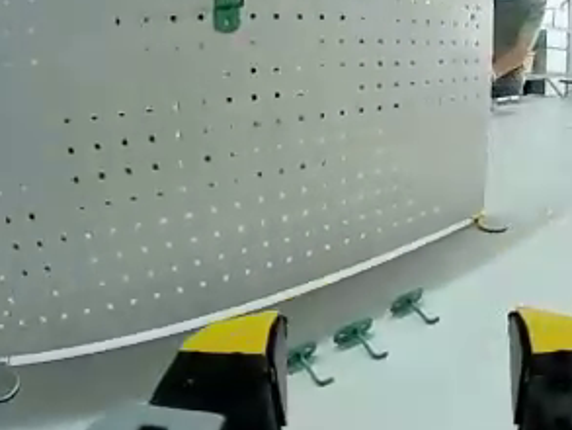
Looking at pixel <227, 171> and pixel <385, 172>, the one further back is pixel <385, 172>.
In this image, the depth of pixel <161, 124> is roughly 13.9 inches.
The distance from the camera to pixel <428, 163> is 20.4 inches.
